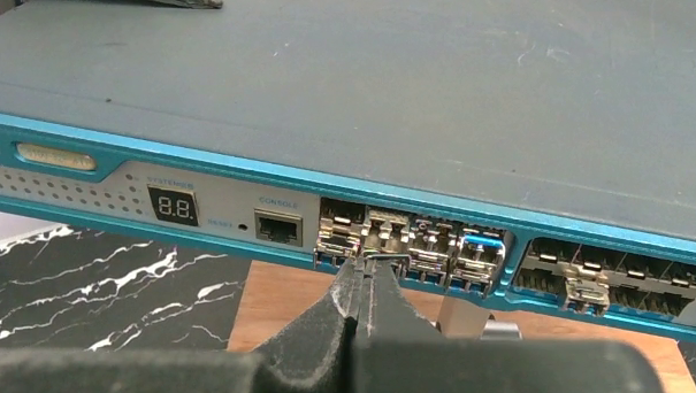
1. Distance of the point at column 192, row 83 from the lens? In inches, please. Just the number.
7.3
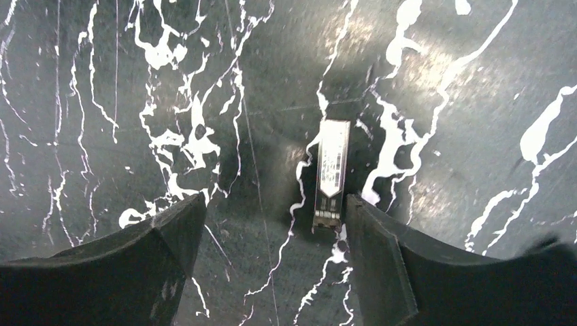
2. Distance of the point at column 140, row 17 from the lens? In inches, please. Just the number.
5.9
